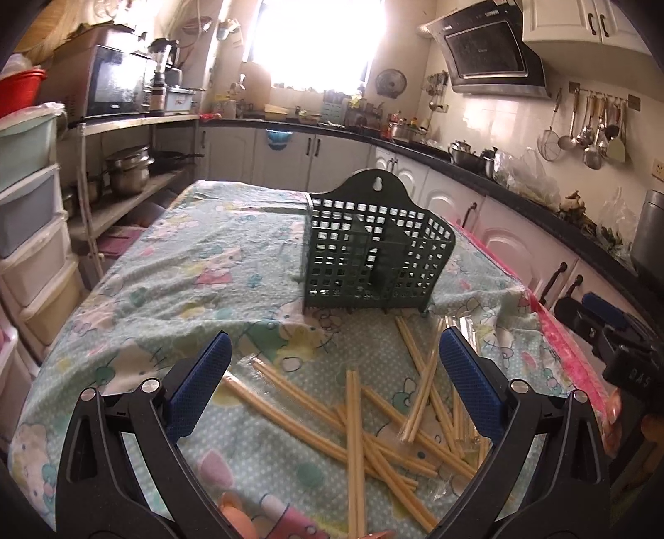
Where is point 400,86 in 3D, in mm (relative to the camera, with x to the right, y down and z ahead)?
(640, -1654, 1904)

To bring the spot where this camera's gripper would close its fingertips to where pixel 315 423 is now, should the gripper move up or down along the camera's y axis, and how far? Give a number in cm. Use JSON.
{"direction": "down", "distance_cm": 9.6}

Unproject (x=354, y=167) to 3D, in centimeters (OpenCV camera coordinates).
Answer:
(17.0, -71.1, 178.6)

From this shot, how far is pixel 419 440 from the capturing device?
171 mm

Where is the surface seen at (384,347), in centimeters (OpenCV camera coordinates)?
(5.8, 9.1, 26.7)

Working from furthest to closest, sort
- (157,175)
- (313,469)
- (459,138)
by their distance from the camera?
(459,138) > (157,175) > (313,469)

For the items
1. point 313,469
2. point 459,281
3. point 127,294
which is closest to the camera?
point 313,469

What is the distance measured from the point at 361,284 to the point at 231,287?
0.163 m

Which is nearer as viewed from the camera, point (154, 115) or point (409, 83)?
point (154, 115)

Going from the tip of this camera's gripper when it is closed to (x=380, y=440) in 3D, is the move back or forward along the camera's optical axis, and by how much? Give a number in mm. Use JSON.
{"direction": "forward", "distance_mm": 44}

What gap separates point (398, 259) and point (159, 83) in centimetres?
135.8

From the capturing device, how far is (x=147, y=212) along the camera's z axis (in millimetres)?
1106

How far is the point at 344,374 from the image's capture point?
0.231 m

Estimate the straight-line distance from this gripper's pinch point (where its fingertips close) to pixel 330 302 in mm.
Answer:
177

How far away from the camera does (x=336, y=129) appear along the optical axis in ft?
5.839

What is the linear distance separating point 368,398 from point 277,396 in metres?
0.082

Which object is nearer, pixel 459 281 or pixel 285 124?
pixel 459 281

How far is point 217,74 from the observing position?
63.34 inches

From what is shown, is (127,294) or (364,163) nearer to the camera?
(127,294)

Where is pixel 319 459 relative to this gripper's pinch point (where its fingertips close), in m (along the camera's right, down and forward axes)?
(-0.009, 0.112, 0.021)

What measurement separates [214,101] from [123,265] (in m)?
2.114

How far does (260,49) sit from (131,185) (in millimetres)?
1827

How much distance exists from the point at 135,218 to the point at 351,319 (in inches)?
54.12

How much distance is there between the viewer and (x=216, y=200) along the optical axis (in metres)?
0.549

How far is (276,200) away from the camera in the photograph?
24.13 inches

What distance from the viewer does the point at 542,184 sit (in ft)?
1.806

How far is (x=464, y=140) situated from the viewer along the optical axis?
1.474 m
